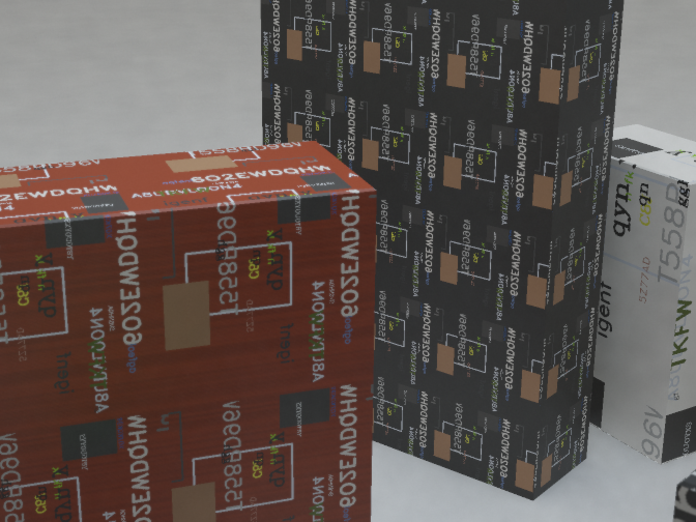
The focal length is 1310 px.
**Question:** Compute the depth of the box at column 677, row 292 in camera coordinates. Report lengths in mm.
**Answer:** 674 mm

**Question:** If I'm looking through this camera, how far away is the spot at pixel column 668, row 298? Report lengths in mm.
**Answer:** 680 mm

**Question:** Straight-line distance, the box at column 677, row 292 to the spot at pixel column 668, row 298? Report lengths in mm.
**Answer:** 8 mm

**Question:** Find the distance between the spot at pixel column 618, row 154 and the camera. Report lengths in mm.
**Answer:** 700 mm

